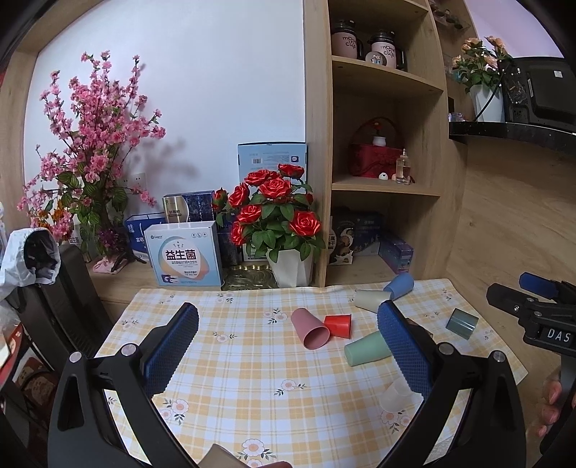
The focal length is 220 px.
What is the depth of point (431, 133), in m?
0.606
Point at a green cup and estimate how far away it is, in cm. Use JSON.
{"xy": [370, 348], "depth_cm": 42.1}
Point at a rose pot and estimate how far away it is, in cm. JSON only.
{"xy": [291, 272], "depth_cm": 69.8}
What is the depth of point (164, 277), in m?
0.759
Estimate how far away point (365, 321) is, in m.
0.575
